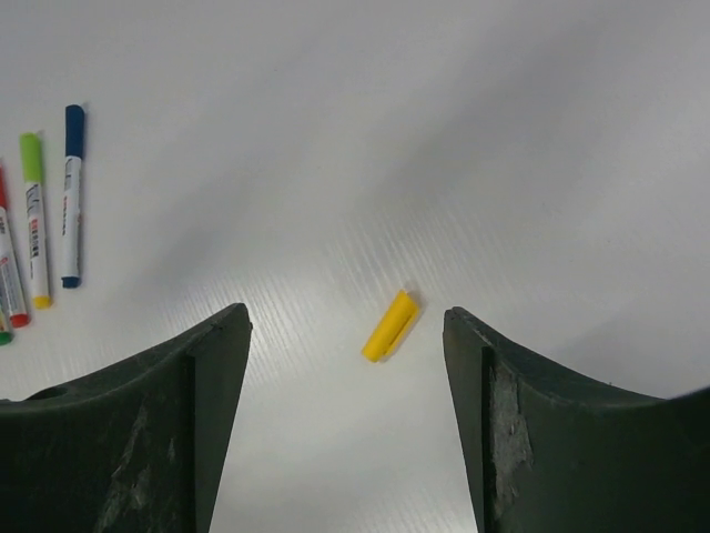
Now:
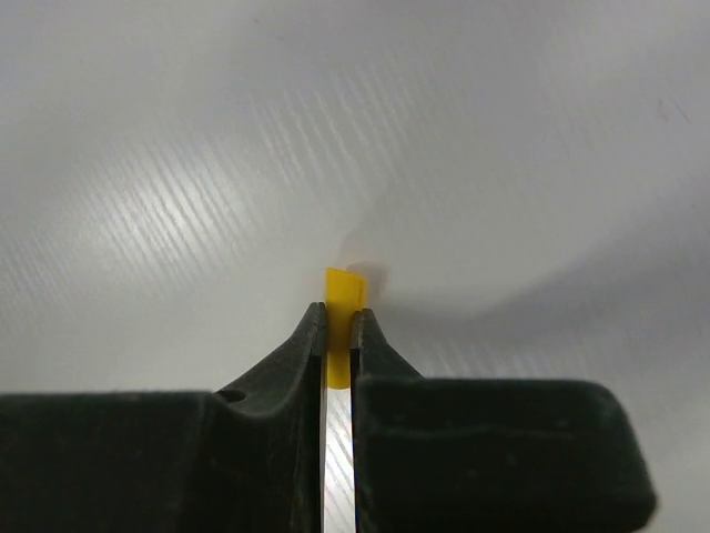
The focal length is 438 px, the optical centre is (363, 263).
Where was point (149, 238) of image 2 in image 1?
[246, 287]
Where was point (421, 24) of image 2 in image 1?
[408, 166]
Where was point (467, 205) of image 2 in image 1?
[437, 263]
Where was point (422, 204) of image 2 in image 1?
[410, 263]
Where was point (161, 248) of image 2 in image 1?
[253, 293]
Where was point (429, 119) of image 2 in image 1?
[414, 215]
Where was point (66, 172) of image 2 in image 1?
[203, 250]
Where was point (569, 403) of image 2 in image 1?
on the gripper
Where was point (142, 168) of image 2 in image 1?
[248, 246]
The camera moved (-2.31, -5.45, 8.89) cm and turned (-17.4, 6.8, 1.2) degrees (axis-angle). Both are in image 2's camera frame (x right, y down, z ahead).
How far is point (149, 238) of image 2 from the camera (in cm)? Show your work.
In image 1: (246, 287)
Lens distortion: small
Corrected for the turn = (246, 287) rotated by (17.4, -6.8, -1.2) degrees = (182, 153)
Parallax in y = 153 - 238 = -85 px
Pixels from centre = 153 - 263 = -110 px
Depth = (focal length × move down - pixels from centre × move ahead) / parallax = (438 × (-5.45) - (-110) × 8.89) / (-85) = (-2387.1 - (-977.9)) / (-85) = -1409.2 / (-85) = 16.6 cm
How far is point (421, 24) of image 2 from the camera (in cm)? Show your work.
In image 1: (408, 166)
Lens distortion: small
Corrected for the turn = (408, 166) rotated by (17.4, -6.8, -1.2) degrees = (354, 12)
Parallax in x = 354 - 421 = -67 px
Pixels from centre = 354 - 363 = -9 px
Depth = (focal length × move right - pixels from centre × move ahead) / parallax = (438 × (-2.31) - (-9) × 8.89) / (-67) = (-1011.78 - (-80.01)) / (-67) = -931.77 / (-67) = 13.9 cm
